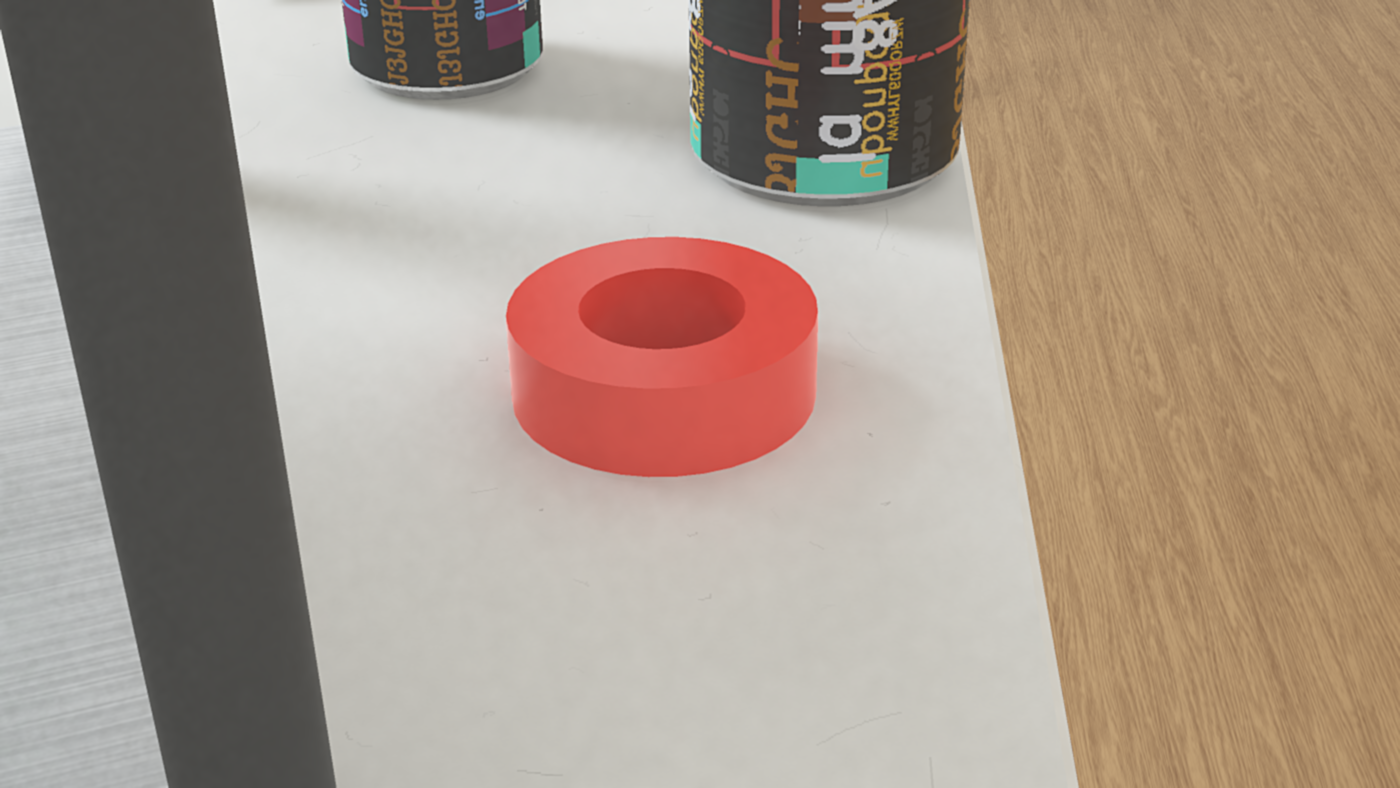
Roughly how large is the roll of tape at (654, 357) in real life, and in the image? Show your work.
Real size ≈ 5.7 cm
Endpoints: (509, 357), (816, 357)
Apparent size = 816 - 509 = 307 px
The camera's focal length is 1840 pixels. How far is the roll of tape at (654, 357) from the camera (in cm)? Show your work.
Distance from the camera = focal length · real size / apparent size = 1840 · 5.7 / 307 = 34.2 cm
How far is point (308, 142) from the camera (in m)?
0.465
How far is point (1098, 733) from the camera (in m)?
1.377
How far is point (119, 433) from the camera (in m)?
0.195
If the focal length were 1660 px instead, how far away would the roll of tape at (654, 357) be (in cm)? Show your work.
Distance from the camera = focal length · real size / apparent size = 1660 · 5.7 / 307 = 30.8 cm
